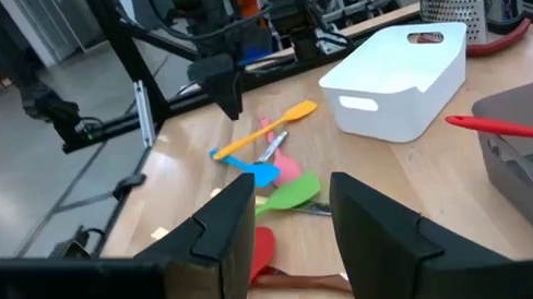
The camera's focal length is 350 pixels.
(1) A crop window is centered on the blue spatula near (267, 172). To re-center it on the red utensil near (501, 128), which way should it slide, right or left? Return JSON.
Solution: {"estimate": "right"}
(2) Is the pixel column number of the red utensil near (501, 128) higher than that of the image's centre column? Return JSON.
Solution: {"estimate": "yes"}
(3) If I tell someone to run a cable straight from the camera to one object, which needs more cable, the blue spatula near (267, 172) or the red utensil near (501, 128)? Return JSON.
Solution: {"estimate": "the blue spatula"}
